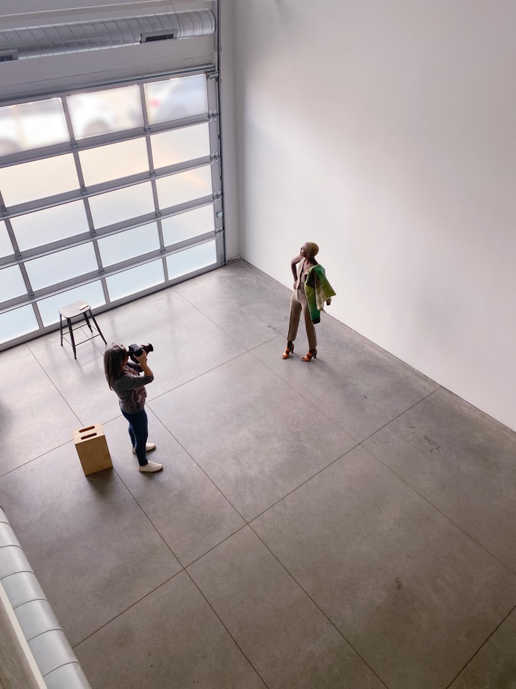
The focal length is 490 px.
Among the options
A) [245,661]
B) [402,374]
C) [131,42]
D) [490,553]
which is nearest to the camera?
[245,661]

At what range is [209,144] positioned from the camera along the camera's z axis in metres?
7.81

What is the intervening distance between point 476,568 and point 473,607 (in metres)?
0.38

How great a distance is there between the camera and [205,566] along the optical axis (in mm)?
4633

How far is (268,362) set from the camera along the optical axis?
6.91 m

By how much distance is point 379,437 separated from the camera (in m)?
5.86

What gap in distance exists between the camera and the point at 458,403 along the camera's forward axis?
6.29 m

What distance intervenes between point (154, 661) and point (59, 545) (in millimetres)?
1475

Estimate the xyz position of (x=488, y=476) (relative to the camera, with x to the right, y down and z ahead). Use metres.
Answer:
(2.57, 1.47, 5.46)

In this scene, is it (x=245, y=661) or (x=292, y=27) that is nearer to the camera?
(x=245, y=661)

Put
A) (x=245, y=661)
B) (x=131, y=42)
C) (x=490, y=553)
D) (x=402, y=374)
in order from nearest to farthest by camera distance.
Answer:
(x=245, y=661)
(x=490, y=553)
(x=131, y=42)
(x=402, y=374)

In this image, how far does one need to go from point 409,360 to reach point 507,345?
4.94ft

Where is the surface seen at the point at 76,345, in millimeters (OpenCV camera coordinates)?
(-2664, 21, 7180)

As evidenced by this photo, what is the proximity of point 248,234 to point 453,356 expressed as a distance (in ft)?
14.0

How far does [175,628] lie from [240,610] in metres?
0.57

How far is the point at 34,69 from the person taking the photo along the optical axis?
5719 millimetres

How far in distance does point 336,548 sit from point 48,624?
3018 millimetres

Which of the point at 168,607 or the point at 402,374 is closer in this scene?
the point at 168,607

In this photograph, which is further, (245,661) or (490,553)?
(490,553)

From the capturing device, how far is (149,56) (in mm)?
6520

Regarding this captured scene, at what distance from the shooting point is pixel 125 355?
4449 mm

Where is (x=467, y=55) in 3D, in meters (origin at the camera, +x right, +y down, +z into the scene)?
(2.01, -2.76, 4.69)

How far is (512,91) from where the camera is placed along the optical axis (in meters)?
4.50
